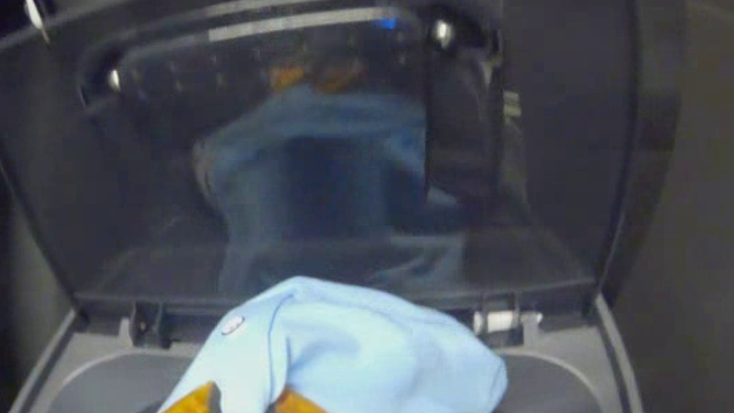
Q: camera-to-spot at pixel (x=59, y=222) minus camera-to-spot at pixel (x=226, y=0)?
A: Looks like 59 millimeters.
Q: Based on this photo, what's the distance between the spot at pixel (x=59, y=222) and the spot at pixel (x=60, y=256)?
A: ~30 millimeters
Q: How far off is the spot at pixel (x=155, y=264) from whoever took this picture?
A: Roughly 240 millimeters from the viewpoint.
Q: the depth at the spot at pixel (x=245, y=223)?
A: The camera is 230 millimeters from the spot at pixel (x=245, y=223).
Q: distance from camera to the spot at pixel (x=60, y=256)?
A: 230 millimeters.
